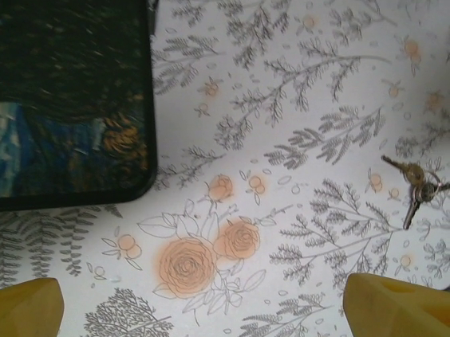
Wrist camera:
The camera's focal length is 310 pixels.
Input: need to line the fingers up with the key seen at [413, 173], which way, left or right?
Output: Horizontally, the key seen at [413, 173] is offset from the gripper to the right.
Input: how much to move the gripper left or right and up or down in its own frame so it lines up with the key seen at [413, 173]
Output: The alignment correction needed for the key seen at [413, 173] in the tool frame is 17.3cm right and 3.5cm down.
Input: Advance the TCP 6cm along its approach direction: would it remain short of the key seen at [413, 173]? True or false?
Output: true
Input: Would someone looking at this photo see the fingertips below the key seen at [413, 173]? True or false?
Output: True.
